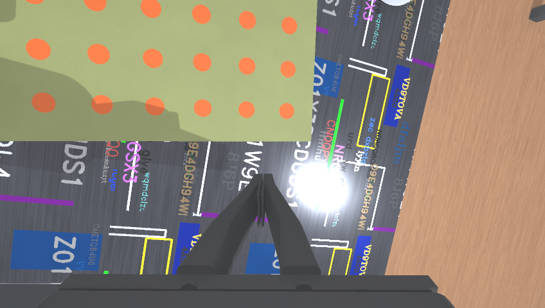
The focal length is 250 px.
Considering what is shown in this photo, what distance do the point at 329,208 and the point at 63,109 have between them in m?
0.237

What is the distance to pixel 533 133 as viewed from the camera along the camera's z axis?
1.174 metres

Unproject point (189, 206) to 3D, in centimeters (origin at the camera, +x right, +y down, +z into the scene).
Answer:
(-7.2, 4.5, 21.3)

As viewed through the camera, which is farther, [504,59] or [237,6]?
[504,59]

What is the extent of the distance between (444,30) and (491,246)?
1043mm

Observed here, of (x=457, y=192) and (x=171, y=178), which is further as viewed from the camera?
(x=457, y=192)

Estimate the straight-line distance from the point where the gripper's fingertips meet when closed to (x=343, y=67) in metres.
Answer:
0.139

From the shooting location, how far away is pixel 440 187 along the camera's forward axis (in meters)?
1.072

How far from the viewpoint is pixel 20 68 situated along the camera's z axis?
6.74 inches

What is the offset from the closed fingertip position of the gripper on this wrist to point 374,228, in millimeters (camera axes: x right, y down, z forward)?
(116, 57, 89)

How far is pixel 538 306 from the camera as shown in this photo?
136.7 centimetres

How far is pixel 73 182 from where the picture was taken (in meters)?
0.189

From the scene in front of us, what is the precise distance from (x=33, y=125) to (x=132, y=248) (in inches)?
4.58

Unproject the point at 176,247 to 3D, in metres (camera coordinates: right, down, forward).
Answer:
(-0.083, 0.081, 0.215)

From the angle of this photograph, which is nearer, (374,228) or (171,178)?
(171,178)

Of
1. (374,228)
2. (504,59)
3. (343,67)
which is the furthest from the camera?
(504,59)

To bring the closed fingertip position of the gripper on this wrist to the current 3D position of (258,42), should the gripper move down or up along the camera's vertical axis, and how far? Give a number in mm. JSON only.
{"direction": "up", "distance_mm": 119}

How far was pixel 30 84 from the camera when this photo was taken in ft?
0.569

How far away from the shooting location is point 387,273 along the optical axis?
3.481ft

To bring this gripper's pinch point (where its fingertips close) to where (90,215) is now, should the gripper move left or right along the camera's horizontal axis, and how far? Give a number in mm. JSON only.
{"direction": "left", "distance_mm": 136}

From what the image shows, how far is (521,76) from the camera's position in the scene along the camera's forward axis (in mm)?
1105

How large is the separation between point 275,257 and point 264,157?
100mm

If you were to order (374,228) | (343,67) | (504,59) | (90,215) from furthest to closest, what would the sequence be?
(504,59) > (374,228) > (343,67) > (90,215)

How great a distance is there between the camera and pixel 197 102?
204 mm

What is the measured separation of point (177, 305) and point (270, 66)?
0.625 ft

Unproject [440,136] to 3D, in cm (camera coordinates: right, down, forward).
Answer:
(70.1, -7.4, 103.4)

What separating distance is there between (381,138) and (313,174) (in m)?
0.082
